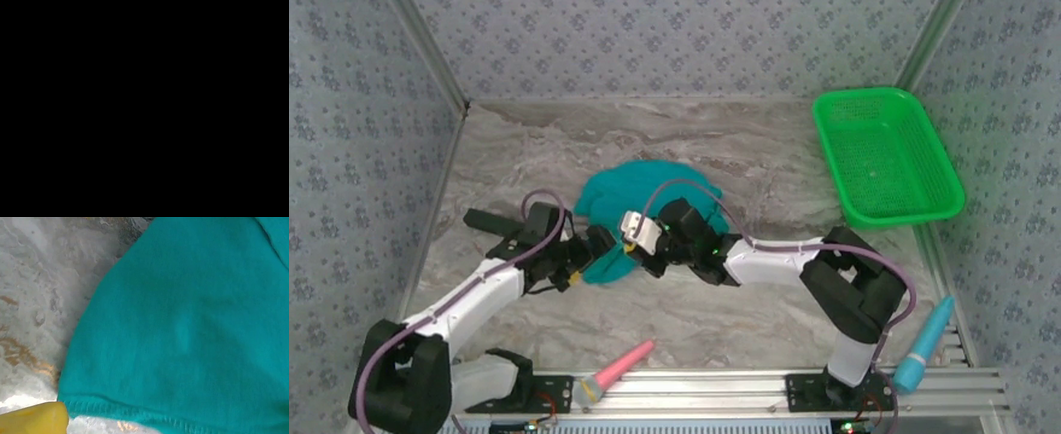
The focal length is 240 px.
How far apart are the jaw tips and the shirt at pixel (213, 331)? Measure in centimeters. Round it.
About 4 cm.
